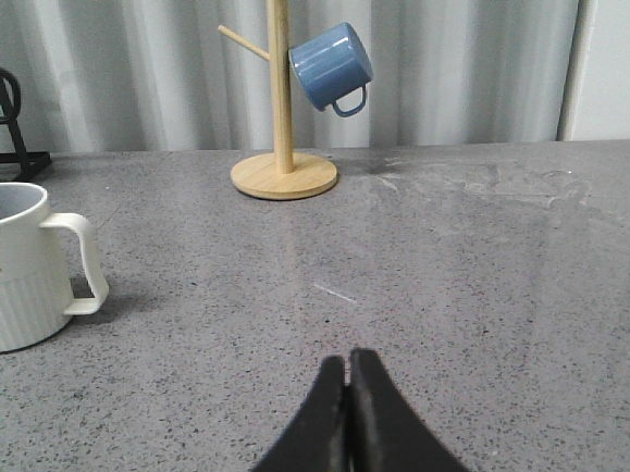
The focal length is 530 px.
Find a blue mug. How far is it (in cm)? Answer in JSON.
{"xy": [330, 64], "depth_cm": 53.9}
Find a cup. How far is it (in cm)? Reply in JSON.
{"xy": [39, 303], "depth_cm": 36.6}
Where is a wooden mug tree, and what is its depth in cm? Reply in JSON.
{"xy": [281, 174], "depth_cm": 63.0}
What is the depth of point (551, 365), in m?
0.349
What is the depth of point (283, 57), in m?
0.559
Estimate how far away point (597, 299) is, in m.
0.415
